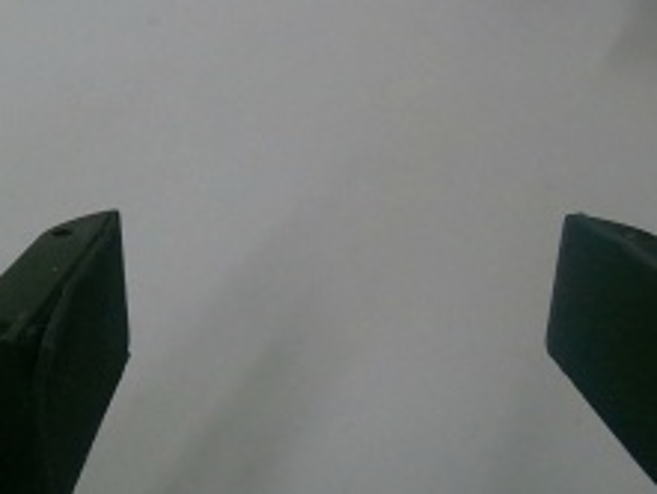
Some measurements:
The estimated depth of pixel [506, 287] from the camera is 19.7 cm.
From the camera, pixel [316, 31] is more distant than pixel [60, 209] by 5.8 cm.
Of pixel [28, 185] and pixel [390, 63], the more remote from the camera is pixel [390, 63].
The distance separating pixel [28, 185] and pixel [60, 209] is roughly 1.3 cm.
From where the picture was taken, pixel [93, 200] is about 18.2 cm away.
